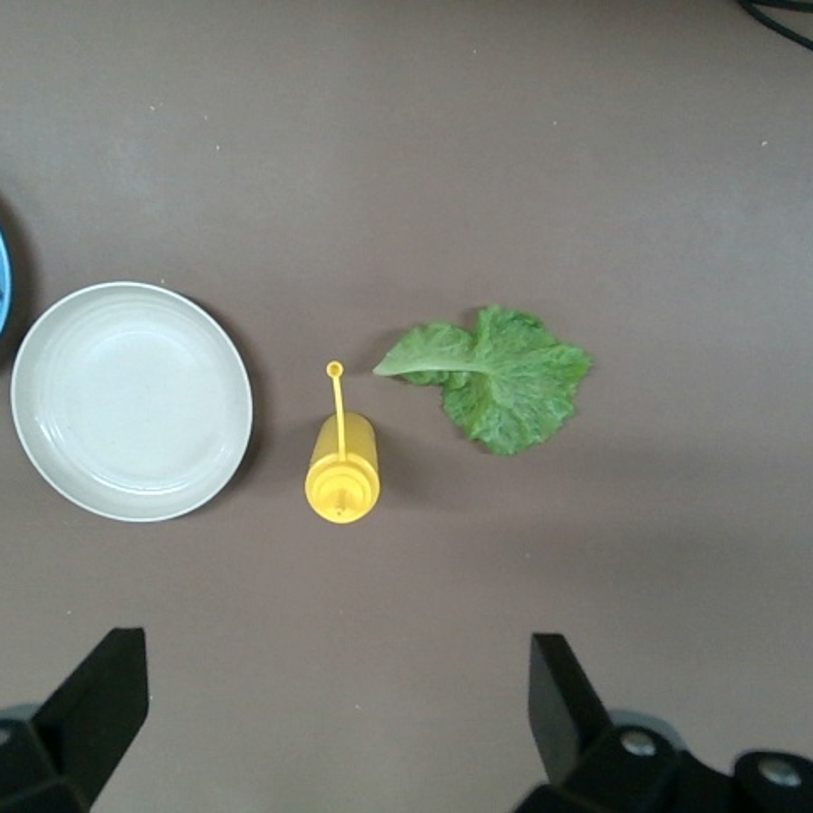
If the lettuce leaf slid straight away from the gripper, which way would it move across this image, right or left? right
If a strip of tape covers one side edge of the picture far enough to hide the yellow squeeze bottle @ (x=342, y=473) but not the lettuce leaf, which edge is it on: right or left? left
